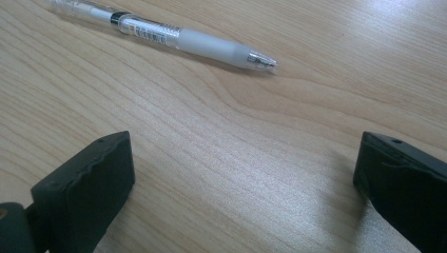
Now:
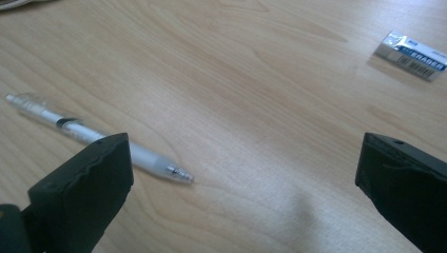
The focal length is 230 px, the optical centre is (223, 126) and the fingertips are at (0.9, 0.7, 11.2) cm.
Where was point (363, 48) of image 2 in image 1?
out of view
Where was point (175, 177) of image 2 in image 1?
[257, 67]
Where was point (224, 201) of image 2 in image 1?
[313, 91]
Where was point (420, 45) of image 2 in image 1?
out of view
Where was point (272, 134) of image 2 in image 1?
[350, 32]
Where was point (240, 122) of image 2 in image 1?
[313, 23]
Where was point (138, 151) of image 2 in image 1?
[212, 40]
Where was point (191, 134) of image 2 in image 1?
[262, 33]
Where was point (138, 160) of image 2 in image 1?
[213, 51]
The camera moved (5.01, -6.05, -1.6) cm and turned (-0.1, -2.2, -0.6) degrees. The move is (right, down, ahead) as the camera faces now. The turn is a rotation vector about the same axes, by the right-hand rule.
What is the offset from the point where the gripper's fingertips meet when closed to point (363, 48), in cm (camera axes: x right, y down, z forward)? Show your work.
In image 1: out of view, so can't triangulate
Estimated depth ≈ 18.1 cm
Right of the camera ≈ 11.2 cm
Down from the camera ≈ -6.2 cm
Offset = (right, down, depth) - fingertips = (11.2, -6.2, 18.1) - (0.9, 0.7, 11.2) = (10.3, -6.9, 6.9) cm
Would the fingertips close on that exact spot? no
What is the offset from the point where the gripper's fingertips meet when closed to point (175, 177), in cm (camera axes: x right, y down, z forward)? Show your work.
In image 1: (257, 67)
Lens distortion: small
With the camera's turn undone = (257, 67) rotated by (0.1, 2.2, 0.6) degrees = (267, 67)
Parallax in y = 67 - 177 = -110 px
Pixels from centre = 67 - 126 = -59 px
Depth = (focal length × move down - pixels from centre × move ahead) / parallax = (230 × (-6.05) - (-59) × (-1.6)) / (-110) = (-1391.5 - 94.4) / (-110) = -1485.9 / (-110) = 13.5 cm
Right of the camera = (x - centre x) × depth / focal length = (175 - 223) × 13.5 / 230 = -2.8 cm
Down from the camera = (y - centre y) × depth / focal length = (177 - 126) × 13.5 / 230 = 3.0 cm
Offset = (right, down, depth) - fingertips = (-2.8, 3.0, 13.5) - (0.9, 0.7, 11.2) = (-3.7, 2.3, 2.3) cm
Would the fingertips close on that exact spot? no
